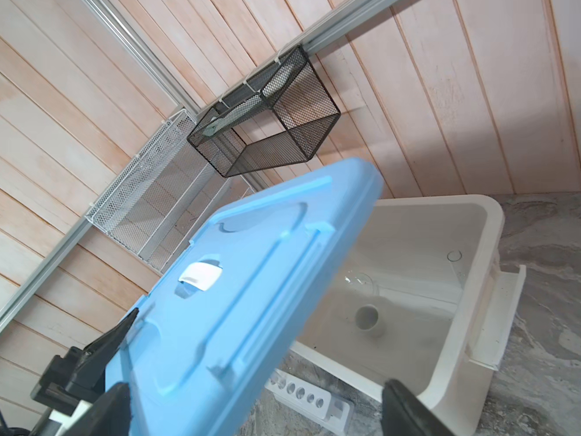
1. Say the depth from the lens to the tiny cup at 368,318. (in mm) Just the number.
486
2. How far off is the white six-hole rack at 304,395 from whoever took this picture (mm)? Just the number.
465
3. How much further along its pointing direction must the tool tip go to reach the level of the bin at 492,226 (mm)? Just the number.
199
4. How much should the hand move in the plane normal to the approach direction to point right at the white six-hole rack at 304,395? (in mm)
right by 83, down by 343
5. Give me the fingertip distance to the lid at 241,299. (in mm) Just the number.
91
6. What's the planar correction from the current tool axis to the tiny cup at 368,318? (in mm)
right by 193, down by 255
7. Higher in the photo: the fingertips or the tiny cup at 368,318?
the tiny cup at 368,318
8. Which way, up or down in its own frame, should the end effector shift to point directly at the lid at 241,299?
down
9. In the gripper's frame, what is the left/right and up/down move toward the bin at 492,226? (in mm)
right by 243, down by 42
